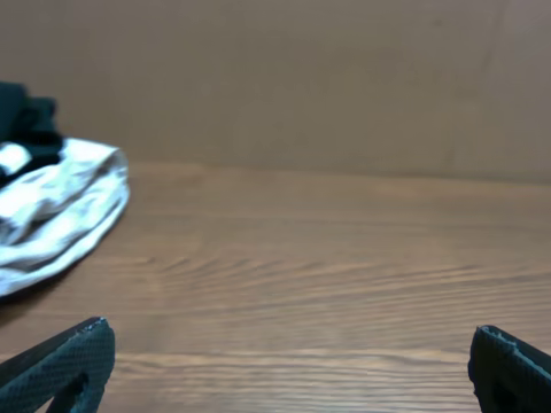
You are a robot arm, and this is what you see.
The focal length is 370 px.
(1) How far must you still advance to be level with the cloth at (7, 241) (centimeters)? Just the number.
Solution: 18.3
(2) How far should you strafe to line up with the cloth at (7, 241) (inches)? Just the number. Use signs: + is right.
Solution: -9.1
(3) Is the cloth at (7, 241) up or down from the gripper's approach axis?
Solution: down
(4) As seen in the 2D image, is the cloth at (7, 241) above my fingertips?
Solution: yes
